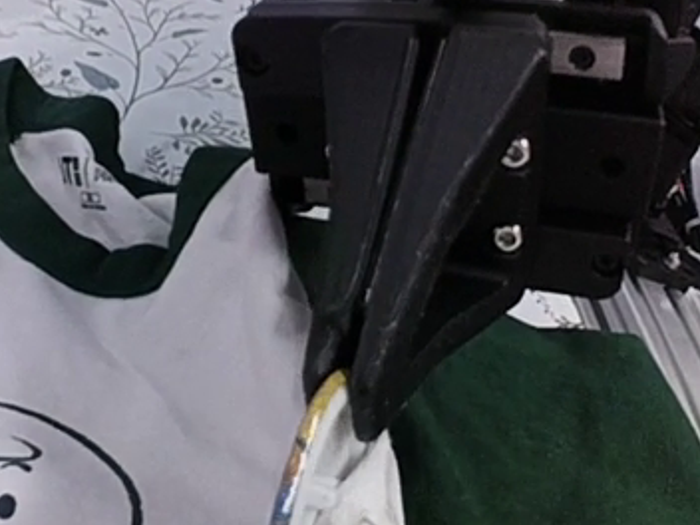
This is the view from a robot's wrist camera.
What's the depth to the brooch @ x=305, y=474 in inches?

3.5 inches

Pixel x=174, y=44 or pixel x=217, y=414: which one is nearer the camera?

pixel x=217, y=414

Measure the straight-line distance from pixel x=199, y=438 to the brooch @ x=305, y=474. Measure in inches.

3.8 inches

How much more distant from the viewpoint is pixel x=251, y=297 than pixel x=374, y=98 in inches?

2.1 inches

